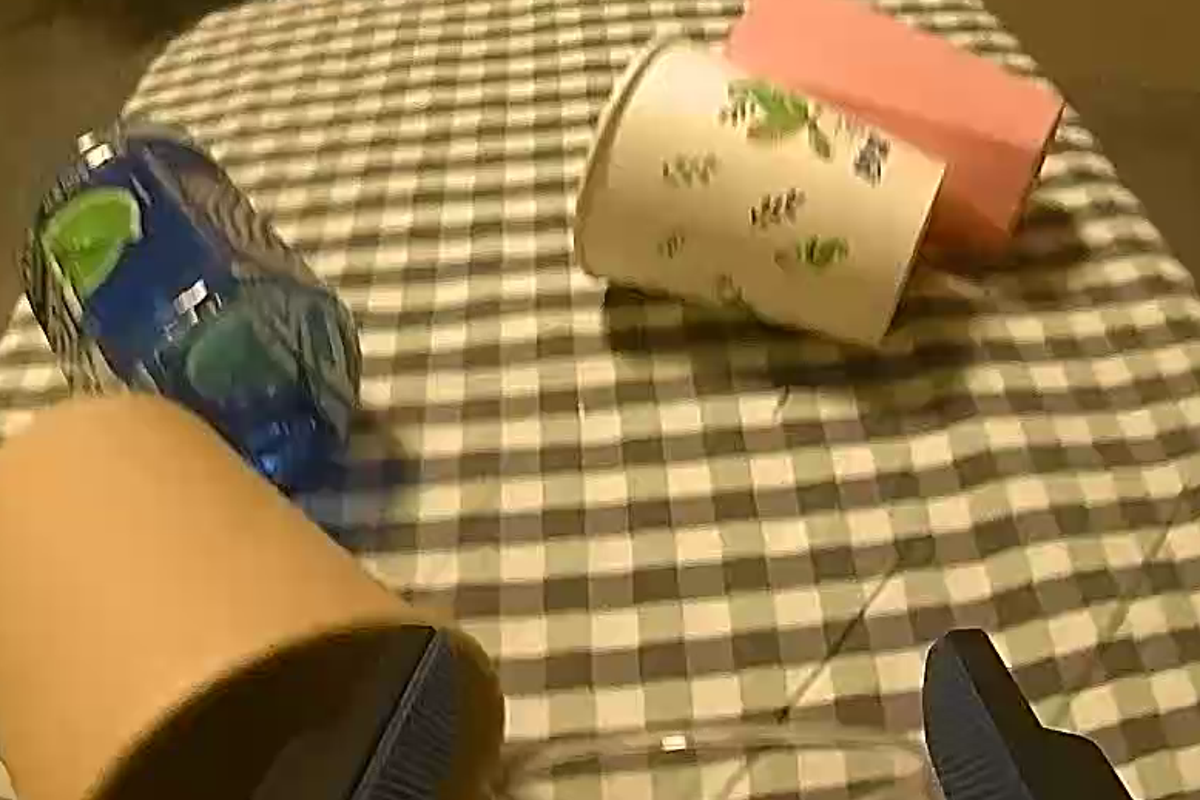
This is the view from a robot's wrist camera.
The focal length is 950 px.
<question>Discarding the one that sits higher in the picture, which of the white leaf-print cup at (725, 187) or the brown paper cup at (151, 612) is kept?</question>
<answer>The brown paper cup.</answer>
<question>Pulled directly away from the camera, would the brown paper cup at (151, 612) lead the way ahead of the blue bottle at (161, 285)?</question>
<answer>No.</answer>
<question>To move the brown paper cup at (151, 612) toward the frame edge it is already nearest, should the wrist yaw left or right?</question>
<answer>Right.</answer>
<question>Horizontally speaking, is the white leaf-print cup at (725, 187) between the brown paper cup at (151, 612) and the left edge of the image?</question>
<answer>No.</answer>
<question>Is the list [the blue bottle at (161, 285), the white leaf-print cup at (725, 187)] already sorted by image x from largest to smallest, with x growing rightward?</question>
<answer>No.</answer>
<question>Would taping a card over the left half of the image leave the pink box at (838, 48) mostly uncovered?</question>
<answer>Yes.</answer>
